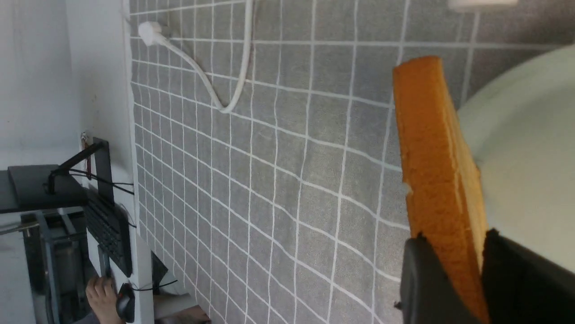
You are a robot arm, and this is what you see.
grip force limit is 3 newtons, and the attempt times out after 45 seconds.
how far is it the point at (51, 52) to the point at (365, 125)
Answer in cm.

143.3

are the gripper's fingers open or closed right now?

partly open, with a gap between them

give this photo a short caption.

a robot's view of an orange piece and a pale plate on a grid-patterned surface.

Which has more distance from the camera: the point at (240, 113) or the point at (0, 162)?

point at (0, 162)

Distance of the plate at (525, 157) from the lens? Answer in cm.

20.9

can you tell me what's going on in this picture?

a dark gripper is at an orange, flat-looking piece beside a pale round plate on a grey surface with a white grid, and a person's hand is near a keyboard and mouse off to the left.

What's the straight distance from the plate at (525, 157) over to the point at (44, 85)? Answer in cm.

155.7

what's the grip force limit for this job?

the grip force limit is 3 newtons.

